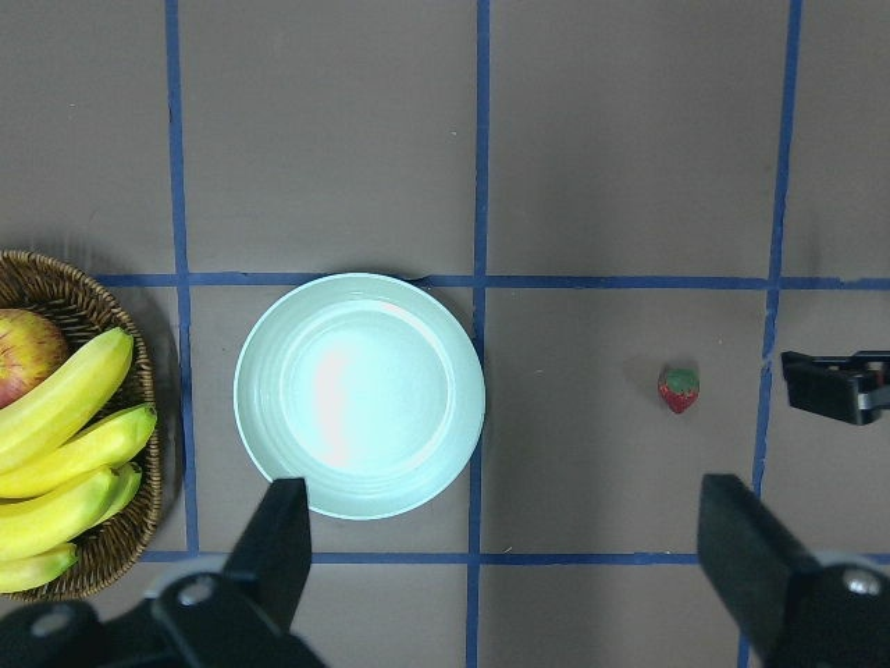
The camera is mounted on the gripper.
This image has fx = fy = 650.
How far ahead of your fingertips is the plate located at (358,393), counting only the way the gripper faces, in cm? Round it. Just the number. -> 36
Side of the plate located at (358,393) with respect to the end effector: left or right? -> left
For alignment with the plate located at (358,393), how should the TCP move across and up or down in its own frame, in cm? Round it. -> 10 to the left, 9 down
